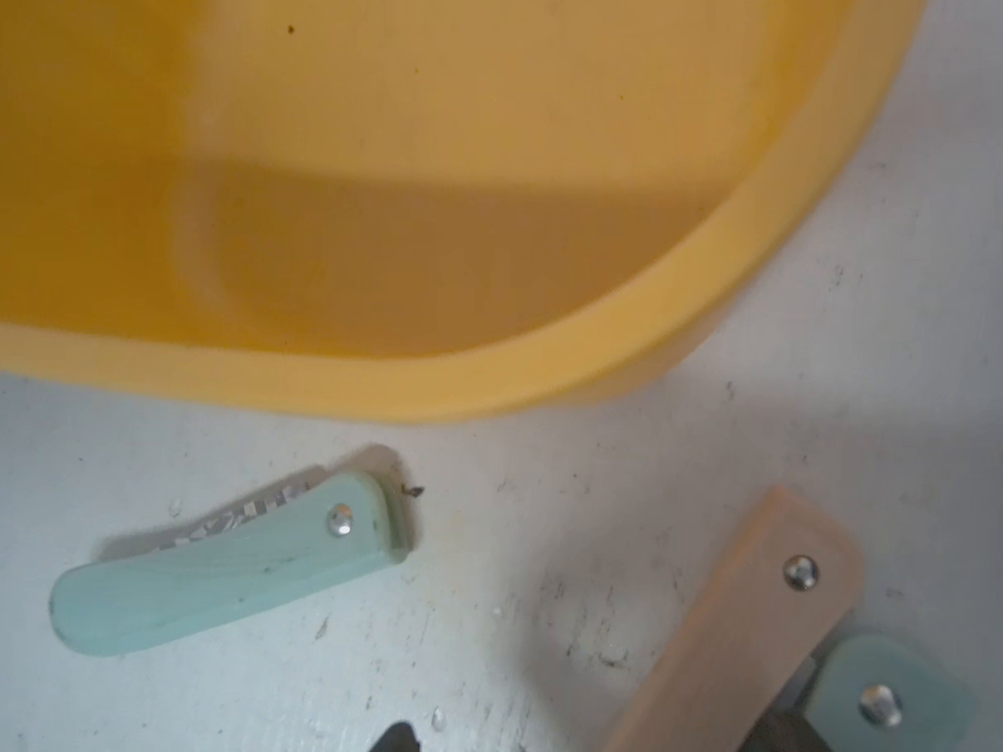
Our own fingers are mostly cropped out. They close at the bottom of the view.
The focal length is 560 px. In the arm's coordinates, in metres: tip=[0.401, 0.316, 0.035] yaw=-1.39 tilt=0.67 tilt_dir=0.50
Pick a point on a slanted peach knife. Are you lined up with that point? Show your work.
Slanted peach knife: pixel (694, 693)
Spot straight below the gripper: (579, 720)
Gap right in the image ≈ 0.021 m
Gap up in the image ≈ 0.007 m
Image right, in the arm's axes = (cos(yaw), sin(yaw)) = (cos(-1.39), sin(-1.39)) = (0.180, -0.984)
Image up, in the arm's axes = (-sin(yaw), cos(yaw)) = (0.984, 0.180)
Move = gap right * image right + gap up * image up = 0.021 * (0.180, -0.984) + 0.007 * (0.984, 0.180) = (0.011, -0.019) m
Goal = tip + move = (0.401, 0.316) + (0.011, -0.019) = (0.412, 0.297) m
Distance to move = sqrt(0.011^2 + (-0.019)^2) = 0.022 m
Lined up (within 0.02 m)? 0.022 >= 0.02, so no
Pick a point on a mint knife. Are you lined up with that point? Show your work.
Mint knife: pixel (885, 710)
Spot straight below the gripper: (579, 720)
Gap right in the image ≈ 0.052 m
Gap up in the image ≈ 0.007 m
Image right, in the arm's axes = (cos(yaw), sin(yaw)) = (cos(-1.39), sin(-1.39)) = (0.180, -0.984)
Image up, in the arm's axes = (-sin(yaw), cos(yaw)) = (0.984, 0.180)
Move = gap right * image right + gap up * image up = 0.052 * (0.180, -0.984) + 0.007 * (0.984, 0.180) = (0.016, -0.050) m
Goal = tip + move = (0.401, 0.316) + (0.016, -0.050) = (0.417, 0.266) m
Distance to move = sqrt(0.016^2 + (-0.050)^2) = 0.052 m
Lined up (within 0.02 m)? 0.052 >= 0.02, so no
